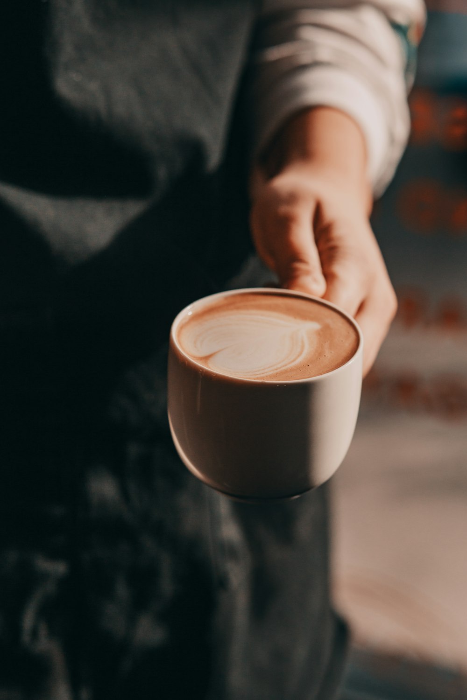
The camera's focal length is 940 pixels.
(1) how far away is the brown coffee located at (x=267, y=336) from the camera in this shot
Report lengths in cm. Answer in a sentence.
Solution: The brown coffee located at (x=267, y=336) sits about 45.4 centimetres away.
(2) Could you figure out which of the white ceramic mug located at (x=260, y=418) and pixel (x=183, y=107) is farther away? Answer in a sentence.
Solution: Pixel (x=183, y=107) sits farther back.
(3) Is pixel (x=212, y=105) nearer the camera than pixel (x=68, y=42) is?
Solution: no
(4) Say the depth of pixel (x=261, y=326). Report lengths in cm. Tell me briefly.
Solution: Approximately 45.9 centimetres.
